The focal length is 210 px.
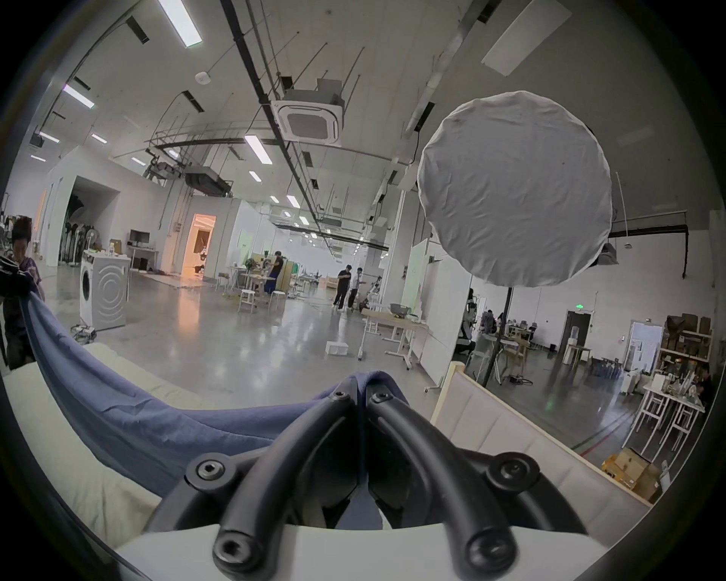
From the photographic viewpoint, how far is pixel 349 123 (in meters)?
4.30

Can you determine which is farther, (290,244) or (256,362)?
(290,244)

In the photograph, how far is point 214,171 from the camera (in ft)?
15.59

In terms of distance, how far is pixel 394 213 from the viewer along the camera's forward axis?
22.177ft

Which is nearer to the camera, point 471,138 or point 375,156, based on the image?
point 471,138

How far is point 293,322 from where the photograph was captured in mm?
4312

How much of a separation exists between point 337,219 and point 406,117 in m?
4.20

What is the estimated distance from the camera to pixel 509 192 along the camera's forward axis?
2.043 ft

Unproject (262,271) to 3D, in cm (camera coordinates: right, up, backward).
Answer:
(-294.7, 55.9, -583.6)

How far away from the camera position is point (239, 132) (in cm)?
381.9

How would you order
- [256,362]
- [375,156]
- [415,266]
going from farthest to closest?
[375,156] → [415,266] → [256,362]

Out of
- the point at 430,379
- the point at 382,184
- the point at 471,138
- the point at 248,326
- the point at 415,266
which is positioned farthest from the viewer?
the point at 382,184

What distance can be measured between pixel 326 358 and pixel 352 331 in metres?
1.81

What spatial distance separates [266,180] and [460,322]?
7400 mm

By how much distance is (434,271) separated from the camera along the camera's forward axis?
3.65m

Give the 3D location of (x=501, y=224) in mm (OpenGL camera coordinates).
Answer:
(552, 263, -715)

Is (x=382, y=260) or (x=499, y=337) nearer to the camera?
(x=499, y=337)

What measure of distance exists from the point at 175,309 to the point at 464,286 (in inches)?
183.41

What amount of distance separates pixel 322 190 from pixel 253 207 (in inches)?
103.56

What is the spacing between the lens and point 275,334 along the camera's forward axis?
131.30 inches

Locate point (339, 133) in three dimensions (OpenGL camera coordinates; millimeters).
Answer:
(-361, 2378, -2670)

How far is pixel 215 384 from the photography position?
1481 millimetres

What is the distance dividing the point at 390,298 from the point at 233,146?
665.1cm
